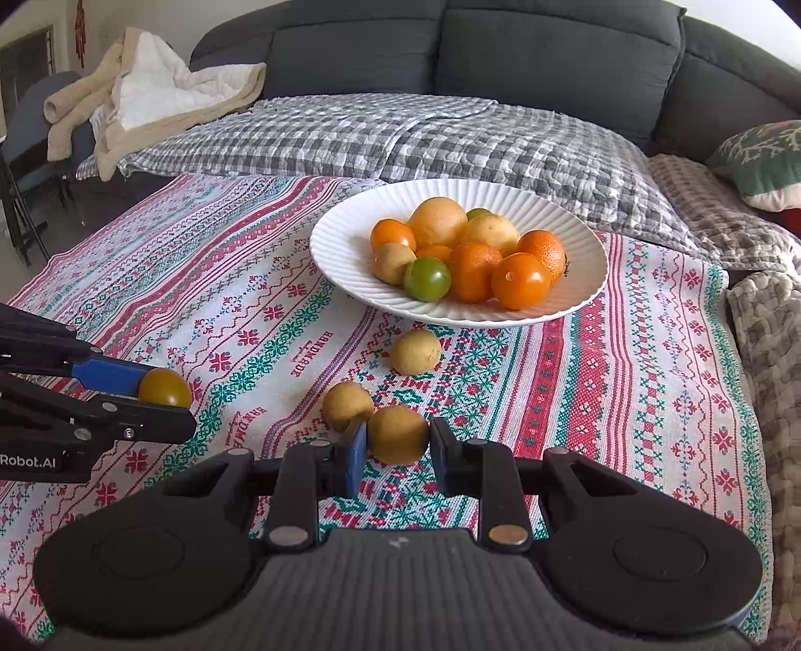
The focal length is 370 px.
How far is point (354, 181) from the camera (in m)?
0.406
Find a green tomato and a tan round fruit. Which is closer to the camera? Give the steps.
Green tomato: at (426, 278), depth: about 20.8 cm
Tan round fruit: at (397, 433), depth: about 13.3 cm
Comparison: 13.3 < 20.8
Answer: tan round fruit
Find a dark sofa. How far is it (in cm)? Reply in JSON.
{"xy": [450, 45], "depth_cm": 71.0}
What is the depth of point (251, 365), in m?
0.216
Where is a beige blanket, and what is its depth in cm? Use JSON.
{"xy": [149, 95], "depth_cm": 80.8}
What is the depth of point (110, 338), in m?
0.232
